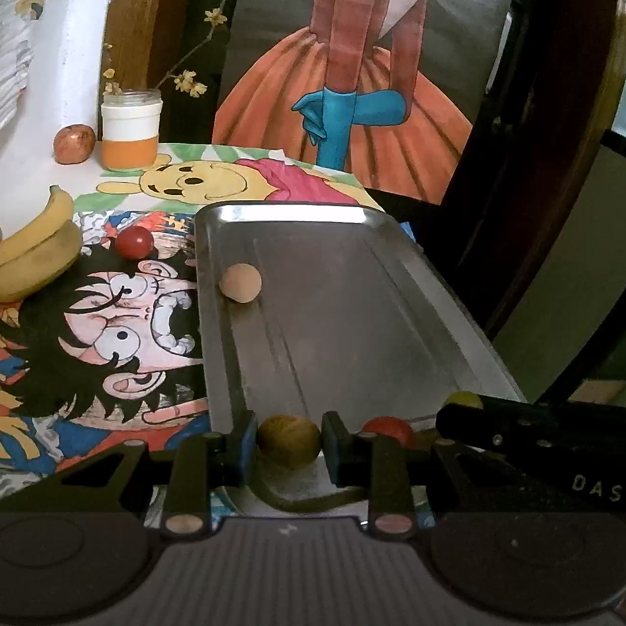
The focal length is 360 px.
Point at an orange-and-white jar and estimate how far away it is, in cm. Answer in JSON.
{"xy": [131, 129], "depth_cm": 36.8}
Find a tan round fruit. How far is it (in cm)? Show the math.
Position in the image: (241, 283)
Edges: (223, 273), (260, 292)
Size in the image = √((260 - 223)² + (292 - 273)²) = 42 px
Actual size ≈ 2.8 cm
Distance from the camera = focal length × actual size / size in the image = 360 × 2.8 / 42 = 24.0 cm
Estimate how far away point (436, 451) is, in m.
0.087
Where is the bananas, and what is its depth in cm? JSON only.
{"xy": [29, 256], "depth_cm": 20.2}
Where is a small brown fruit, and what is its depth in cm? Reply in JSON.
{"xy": [288, 440], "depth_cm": 13.6}
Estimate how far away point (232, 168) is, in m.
0.452
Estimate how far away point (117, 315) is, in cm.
21.9
